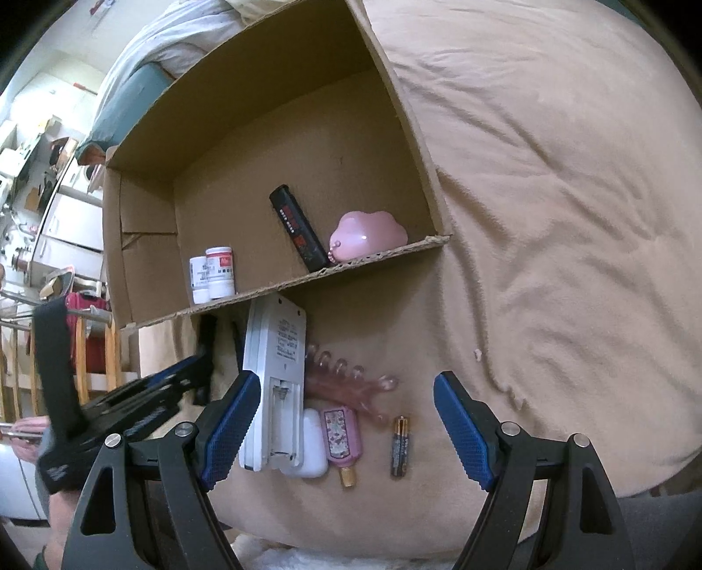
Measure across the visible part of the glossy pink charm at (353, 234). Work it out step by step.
Real size: about 5.1 cm
Endpoints: (329, 241), (398, 223)
Size in pixels = sqrt((398 - 329)^2 + (241 - 223)^2) = 71 px
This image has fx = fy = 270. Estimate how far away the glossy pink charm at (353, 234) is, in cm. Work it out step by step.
Depth = focal length * real size / size in pixels = 270 * 5.1 / 71 = 19.4 cm
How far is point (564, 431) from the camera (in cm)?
11.9
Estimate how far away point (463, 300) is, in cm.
16.5
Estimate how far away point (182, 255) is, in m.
0.272
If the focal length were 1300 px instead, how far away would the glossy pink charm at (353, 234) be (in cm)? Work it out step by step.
Depth = focal length * real size / size in pixels = 1300 * 5.1 / 71 = 93.4 cm
